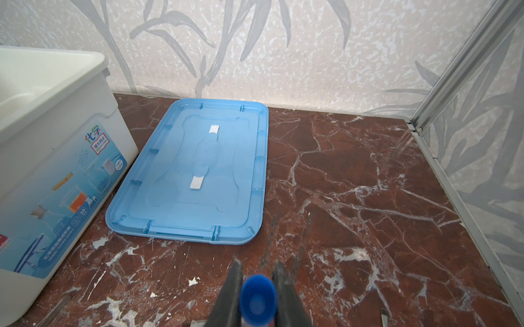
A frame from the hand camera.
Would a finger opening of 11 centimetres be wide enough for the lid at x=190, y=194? no
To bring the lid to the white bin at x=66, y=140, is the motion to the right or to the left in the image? left
